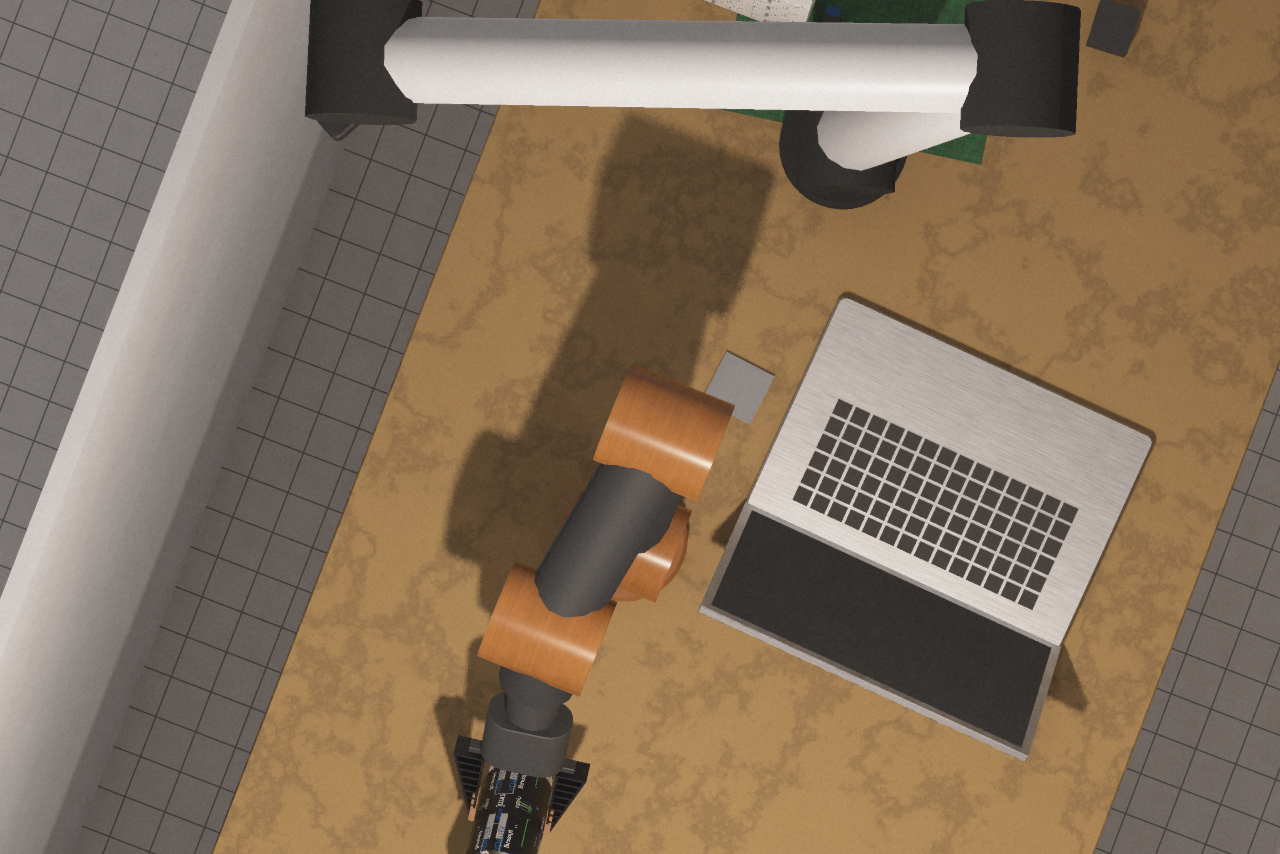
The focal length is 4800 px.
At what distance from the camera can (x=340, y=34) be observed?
415.2 centimetres

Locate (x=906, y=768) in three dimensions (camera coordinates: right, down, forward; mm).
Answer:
(266, 341, 4785)

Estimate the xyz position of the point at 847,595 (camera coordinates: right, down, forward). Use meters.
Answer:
(0.204, 0.165, 4.709)

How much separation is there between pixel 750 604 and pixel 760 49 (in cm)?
74.7

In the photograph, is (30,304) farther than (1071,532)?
Yes

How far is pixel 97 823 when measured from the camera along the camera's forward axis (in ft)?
18.72

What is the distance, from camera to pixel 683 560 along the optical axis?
476.1 centimetres

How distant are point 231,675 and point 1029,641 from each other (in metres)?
1.29

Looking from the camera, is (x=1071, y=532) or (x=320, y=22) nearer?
(x=320, y=22)

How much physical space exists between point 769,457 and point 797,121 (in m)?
0.34

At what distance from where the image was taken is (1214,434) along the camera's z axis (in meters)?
4.80

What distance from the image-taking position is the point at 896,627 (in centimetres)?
469.4

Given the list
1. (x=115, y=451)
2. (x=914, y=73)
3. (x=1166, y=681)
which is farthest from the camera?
(x=1166, y=681)

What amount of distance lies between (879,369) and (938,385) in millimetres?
61

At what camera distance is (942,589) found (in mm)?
4779

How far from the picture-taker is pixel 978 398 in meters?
4.79

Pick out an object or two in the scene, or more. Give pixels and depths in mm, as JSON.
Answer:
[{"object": "laptop", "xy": [927, 526], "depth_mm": 4780}, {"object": "block", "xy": [1113, 28], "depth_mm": 4775}]

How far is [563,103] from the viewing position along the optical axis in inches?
163.10
